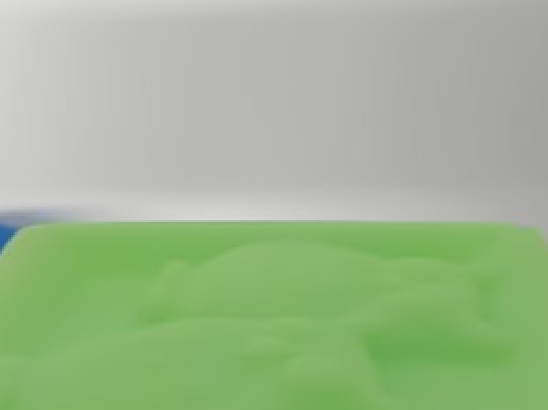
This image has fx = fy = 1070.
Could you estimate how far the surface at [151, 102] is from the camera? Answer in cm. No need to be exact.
24 cm
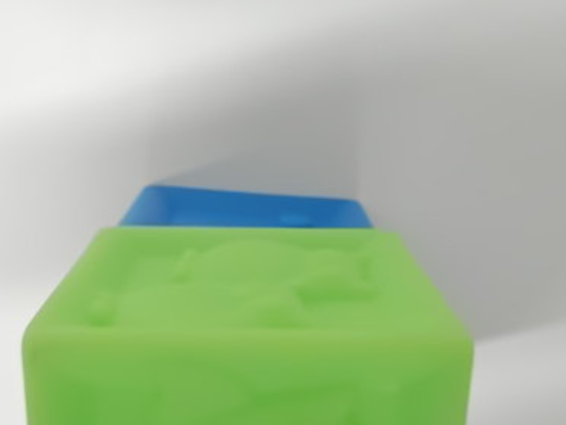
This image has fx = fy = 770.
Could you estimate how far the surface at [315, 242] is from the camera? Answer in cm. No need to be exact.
14 cm
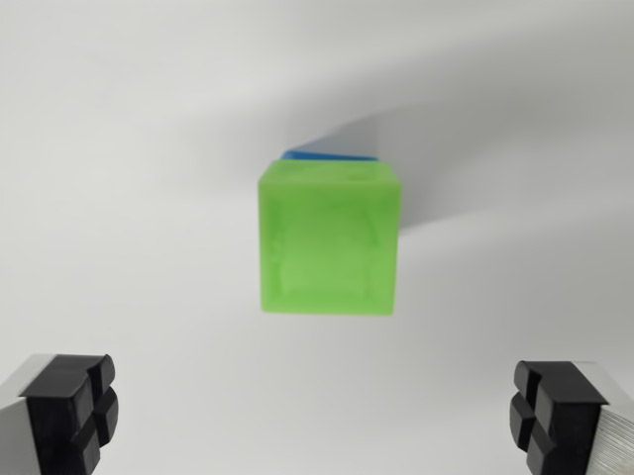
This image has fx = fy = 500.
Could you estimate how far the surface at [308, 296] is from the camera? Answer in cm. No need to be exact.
20 cm
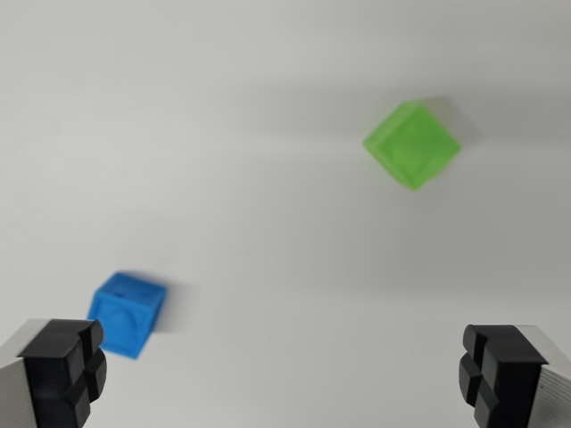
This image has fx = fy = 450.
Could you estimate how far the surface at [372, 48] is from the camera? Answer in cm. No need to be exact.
42 cm
